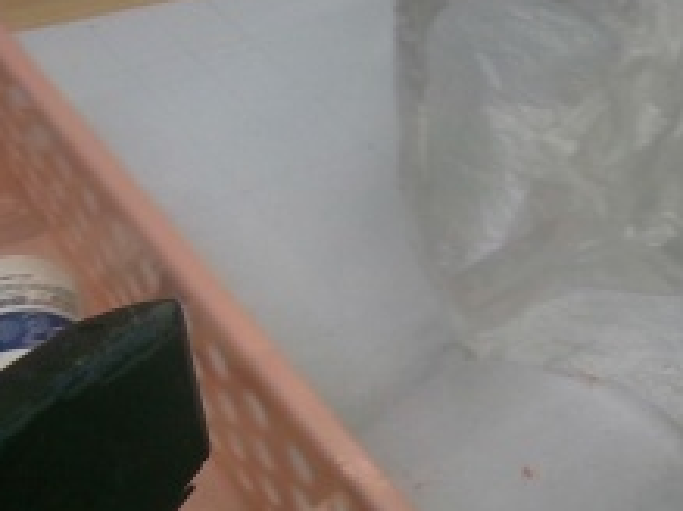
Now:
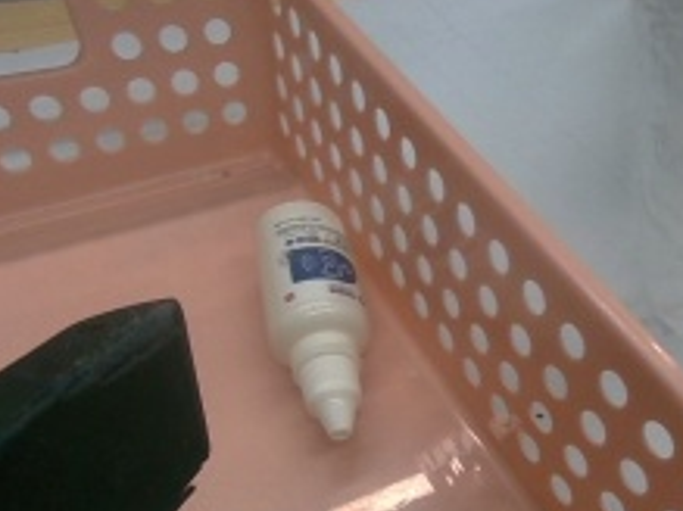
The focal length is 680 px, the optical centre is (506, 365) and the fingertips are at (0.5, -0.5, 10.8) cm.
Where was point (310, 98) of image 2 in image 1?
[13, 137]
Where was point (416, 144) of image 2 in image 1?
[91, 190]
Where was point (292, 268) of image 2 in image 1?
out of view
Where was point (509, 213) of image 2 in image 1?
[180, 274]
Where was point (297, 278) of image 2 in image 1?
out of view
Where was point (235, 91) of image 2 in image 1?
out of view
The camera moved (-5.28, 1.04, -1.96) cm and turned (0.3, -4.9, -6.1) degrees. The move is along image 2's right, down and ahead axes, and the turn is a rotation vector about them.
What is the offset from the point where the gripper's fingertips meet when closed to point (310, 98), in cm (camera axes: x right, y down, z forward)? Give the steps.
Match in image 1: (13, 137)
Lens distortion: small
Corrected for the turn = (13, 137) rotated by (-0.3, 4.9, 6.1) degrees = (122, 108)
Shift in x = 122 - 310 = -188 px
Pixels from centre = 122 - 506 = -384 px
Depth = (focal length * move right - pixels from centre * move ahead) / shift = (680 * (-5.28) - (-384) * (-1.96)) / (-188) = (-3590.4 - 752.64) / (-188) = -4343.04 / (-188) = 23.1 cm
Right of the camera = (x - centre x) * depth / focal length = (310 - 506) * 23.1 / 680 = -6.7 cm
Down from the camera = (y - centre y) * depth / focal length = (98 - 365) * 23.1 / 680 = -9.1 cm
From the fingertips = (right, down, depth) - fingertips = (-6.7, -9.1, 23.1) - (0.5, -0.5, 10.8) = (-7.2, -8.6, 12.3) cm
Between the fingers? no
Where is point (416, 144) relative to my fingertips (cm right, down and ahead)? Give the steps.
Match in image 1: (91, 190)
Lens distortion: small
Corrected for the turn = (91, 190) rotated by (-0.3, 4.9, 6.1) degrees = (187, 163)
Shift in x = 187 - 416 = -229 px
Pixels from centre = 187 - 506 = -319 px
Depth = (focal length * move right - pixels from centre * move ahead) / shift = (680 * (-5.28) - (-319) * (-1.96)) / (-229) = (-3590.4 - 625.24) / (-229) = -4215.64 / (-229) = 18.4 cm
Right of the camera = (x - centre x) * depth / focal length = (416 - 506) * 18.4 / 680 = -2.4 cm
Down from the camera = (y - centre y) * depth / focal length = (144 - 365) * 18.4 / 680 = -6.0 cm
From the fingertips = (right, down, depth) - fingertips = (-2.4, -6.0, 18.4) - (0.5, -0.5, 10.8) = (-2.9, -5.5, 7.6) cm
Between the fingers? no
